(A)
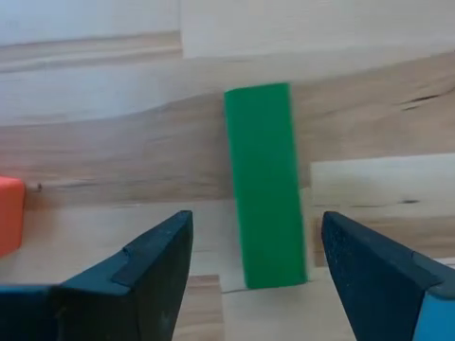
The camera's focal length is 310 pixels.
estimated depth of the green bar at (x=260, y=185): 0.109 meters
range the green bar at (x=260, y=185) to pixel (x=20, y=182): 0.096 meters
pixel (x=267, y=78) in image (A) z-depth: 0.120 meters
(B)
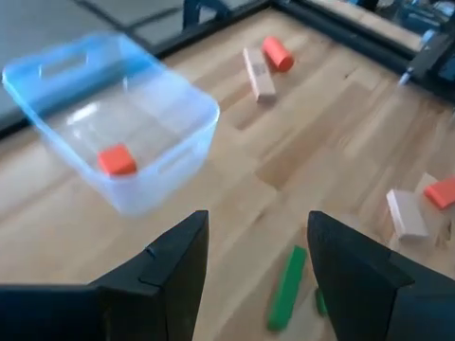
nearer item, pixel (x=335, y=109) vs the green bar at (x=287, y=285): the green bar at (x=287, y=285)
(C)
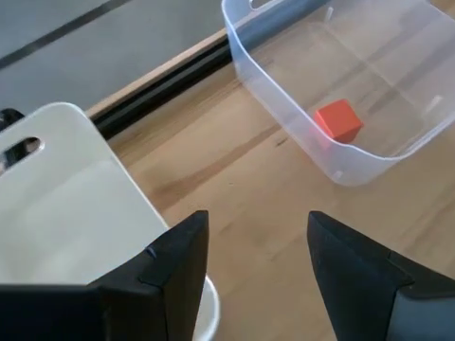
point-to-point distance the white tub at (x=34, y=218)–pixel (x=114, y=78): 1.330 meters
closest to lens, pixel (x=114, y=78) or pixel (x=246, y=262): pixel (x=246, y=262)
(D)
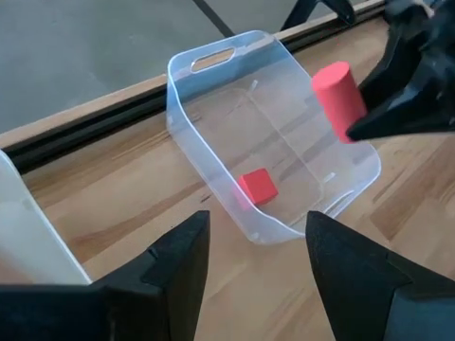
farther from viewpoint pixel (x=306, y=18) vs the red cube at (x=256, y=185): pixel (x=306, y=18)
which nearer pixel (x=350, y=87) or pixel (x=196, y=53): pixel (x=350, y=87)
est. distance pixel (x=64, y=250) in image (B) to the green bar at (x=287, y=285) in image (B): 0.213 meters
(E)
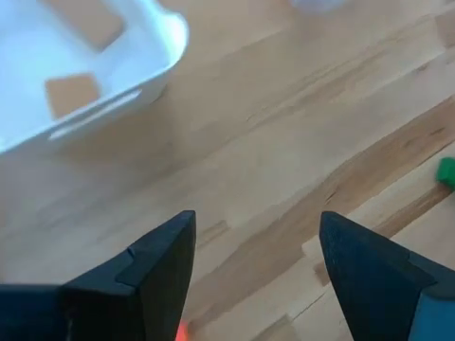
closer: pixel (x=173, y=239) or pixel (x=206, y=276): pixel (x=173, y=239)
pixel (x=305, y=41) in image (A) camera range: 0.118 meters
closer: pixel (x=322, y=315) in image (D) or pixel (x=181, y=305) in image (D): pixel (x=181, y=305) in image (D)
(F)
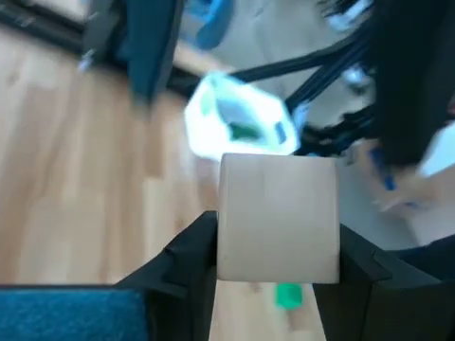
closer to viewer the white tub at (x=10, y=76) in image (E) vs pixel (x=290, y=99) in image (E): the white tub at (x=10, y=76) in image (E)
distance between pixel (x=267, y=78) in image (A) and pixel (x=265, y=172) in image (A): 0.038 meters
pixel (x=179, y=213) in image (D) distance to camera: 0.299 meters
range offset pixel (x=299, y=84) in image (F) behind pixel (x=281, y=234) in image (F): 0.600 meters
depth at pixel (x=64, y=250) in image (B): 0.293 meters
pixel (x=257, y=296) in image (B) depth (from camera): 0.290 meters
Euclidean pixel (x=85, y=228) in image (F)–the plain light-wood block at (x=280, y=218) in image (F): 0.330 meters
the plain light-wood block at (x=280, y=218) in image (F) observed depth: 0.086 meters
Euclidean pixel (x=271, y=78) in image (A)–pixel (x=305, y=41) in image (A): 0.019 meters
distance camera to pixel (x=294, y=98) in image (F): 0.676 meters
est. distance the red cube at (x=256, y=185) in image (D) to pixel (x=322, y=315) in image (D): 0.142 meters
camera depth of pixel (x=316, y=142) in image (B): 0.427 meters
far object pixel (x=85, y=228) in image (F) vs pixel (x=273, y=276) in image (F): pixel (x=85, y=228) in image (F)
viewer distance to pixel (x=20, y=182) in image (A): 0.124 meters
